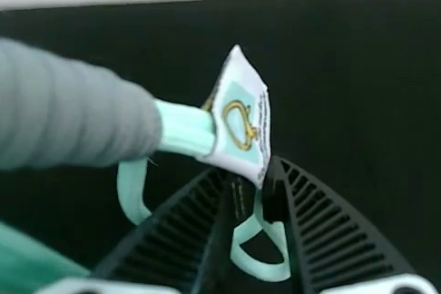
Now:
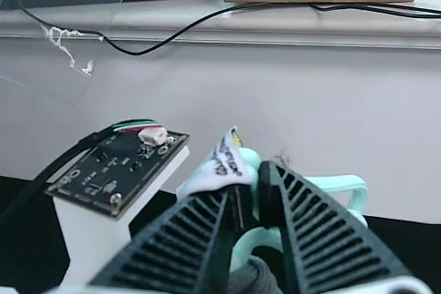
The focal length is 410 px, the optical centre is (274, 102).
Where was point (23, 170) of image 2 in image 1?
out of view
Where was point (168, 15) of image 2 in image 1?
out of view
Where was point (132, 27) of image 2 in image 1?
out of view
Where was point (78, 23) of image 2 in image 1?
out of view
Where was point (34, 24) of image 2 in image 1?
out of view
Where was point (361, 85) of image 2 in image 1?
out of view
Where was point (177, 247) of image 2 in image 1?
on the gripper
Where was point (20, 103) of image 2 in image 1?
out of view
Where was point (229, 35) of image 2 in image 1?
out of view
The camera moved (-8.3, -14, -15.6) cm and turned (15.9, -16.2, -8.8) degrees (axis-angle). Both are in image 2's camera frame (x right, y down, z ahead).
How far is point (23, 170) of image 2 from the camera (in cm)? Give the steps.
In image 1: out of view, so can't triangulate
Depth by eye ≈ 51.2 cm
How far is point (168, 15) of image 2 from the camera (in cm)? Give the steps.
In image 1: out of view, so can't triangulate
Depth by eye ≈ 35.5 cm
